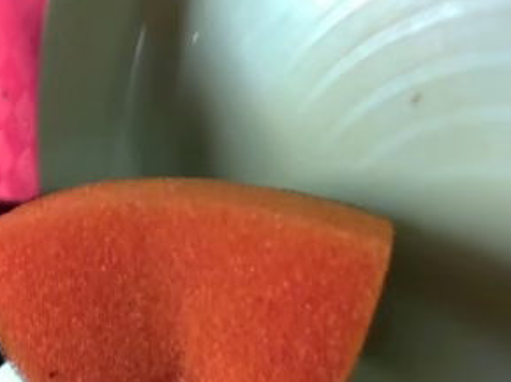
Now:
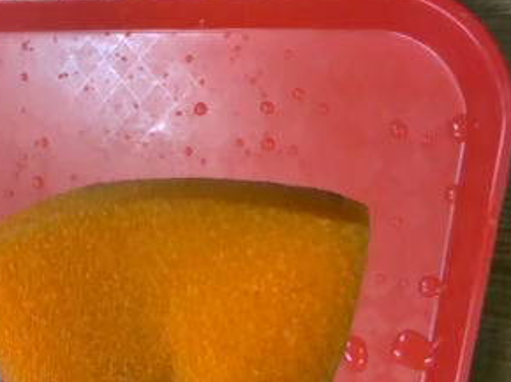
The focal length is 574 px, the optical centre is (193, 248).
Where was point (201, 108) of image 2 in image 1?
out of view
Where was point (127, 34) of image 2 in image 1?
out of view
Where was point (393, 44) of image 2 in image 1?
out of view
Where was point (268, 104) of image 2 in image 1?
out of view
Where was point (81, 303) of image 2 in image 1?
moved
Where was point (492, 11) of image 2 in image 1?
out of view
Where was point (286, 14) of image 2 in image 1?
out of view
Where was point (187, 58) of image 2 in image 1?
out of view
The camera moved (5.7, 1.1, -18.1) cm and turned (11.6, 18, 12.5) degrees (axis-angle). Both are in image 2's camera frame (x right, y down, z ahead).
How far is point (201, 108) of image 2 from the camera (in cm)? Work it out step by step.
Match in image 1: out of view, so can't triangulate
Depth ~ 23.3 cm
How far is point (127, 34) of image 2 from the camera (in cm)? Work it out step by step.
Match in image 1: out of view, so can't triangulate
Depth ~ 23.9 cm
